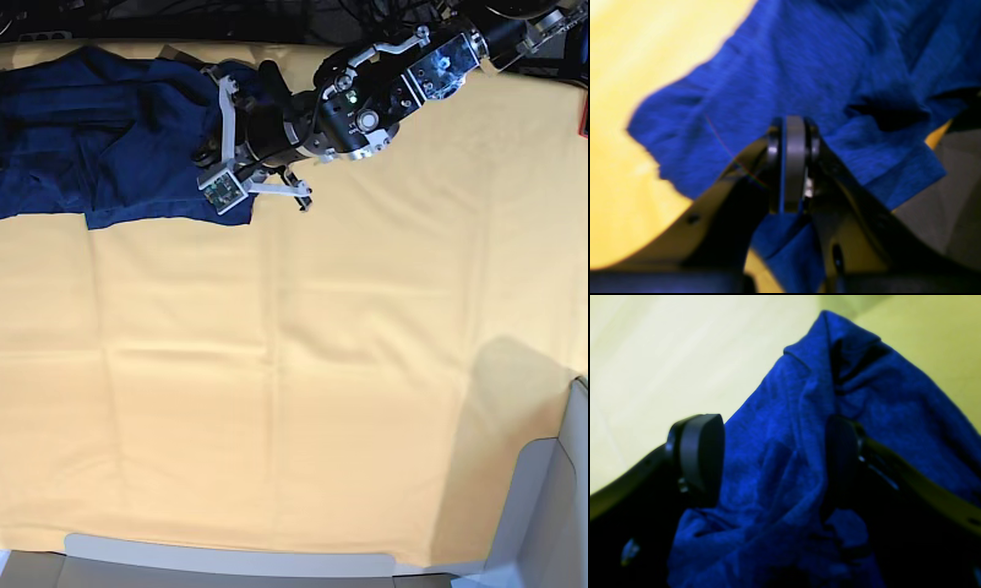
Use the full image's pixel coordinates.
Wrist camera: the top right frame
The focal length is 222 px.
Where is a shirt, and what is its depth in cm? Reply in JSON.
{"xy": [822, 81], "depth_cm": 15.2}
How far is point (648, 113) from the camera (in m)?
0.137
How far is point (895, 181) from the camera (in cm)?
14.8
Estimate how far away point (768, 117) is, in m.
0.136
